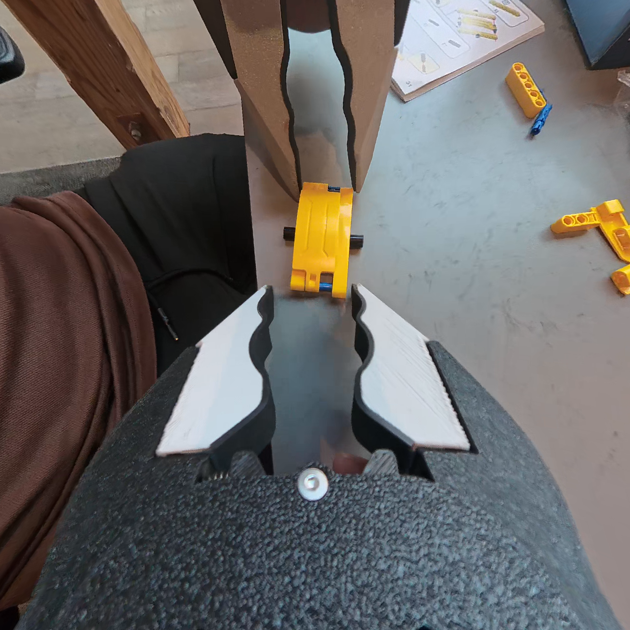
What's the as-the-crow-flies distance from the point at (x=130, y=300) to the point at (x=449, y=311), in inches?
10 in

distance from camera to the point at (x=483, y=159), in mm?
174 mm

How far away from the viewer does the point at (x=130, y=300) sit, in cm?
23 cm

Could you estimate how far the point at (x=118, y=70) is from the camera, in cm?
69 cm

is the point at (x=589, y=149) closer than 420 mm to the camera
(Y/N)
Y

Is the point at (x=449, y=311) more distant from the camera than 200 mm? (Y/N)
N

